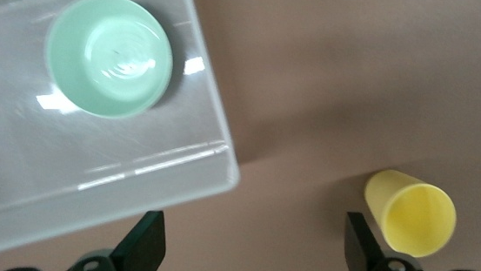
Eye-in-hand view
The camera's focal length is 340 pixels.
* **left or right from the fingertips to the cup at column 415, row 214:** right
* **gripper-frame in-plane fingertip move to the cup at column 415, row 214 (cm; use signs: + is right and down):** 16.7, 7.7
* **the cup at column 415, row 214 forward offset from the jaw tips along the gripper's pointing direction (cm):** 20.9
